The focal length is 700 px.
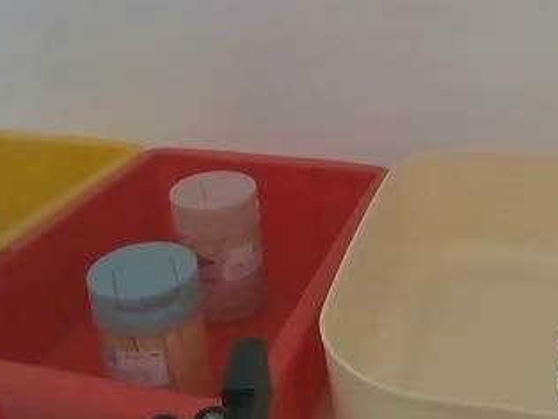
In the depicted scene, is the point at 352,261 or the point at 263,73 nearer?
the point at 352,261

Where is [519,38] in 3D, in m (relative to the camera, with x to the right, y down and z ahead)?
(0.151, -0.108, 0.421)

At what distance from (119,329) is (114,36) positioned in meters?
0.303

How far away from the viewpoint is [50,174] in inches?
20.97

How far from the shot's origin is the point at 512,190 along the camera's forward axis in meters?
0.418

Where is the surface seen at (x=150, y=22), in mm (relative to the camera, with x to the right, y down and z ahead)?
(-93, -138, 527)

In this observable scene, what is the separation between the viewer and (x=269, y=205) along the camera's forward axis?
46.3cm

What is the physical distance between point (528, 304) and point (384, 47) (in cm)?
19.3

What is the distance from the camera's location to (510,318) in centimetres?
38.6

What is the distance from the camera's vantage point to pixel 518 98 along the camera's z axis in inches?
17.30

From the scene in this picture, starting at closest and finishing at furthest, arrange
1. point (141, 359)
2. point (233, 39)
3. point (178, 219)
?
point (141, 359) → point (178, 219) → point (233, 39)

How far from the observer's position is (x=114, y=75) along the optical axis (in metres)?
0.562

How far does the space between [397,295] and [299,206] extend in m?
0.091

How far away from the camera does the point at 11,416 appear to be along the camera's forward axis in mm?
294

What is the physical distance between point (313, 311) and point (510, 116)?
222 mm

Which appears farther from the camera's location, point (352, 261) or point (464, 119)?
point (464, 119)

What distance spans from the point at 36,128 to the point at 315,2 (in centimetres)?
28.5

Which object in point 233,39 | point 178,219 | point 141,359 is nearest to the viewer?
point 141,359

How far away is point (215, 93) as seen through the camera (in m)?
0.535

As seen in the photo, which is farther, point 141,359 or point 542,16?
point 542,16

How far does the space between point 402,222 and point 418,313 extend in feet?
0.191

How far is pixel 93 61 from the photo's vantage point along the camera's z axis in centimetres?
56.5

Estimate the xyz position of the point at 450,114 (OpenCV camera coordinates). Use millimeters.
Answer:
(116, -65, 464)
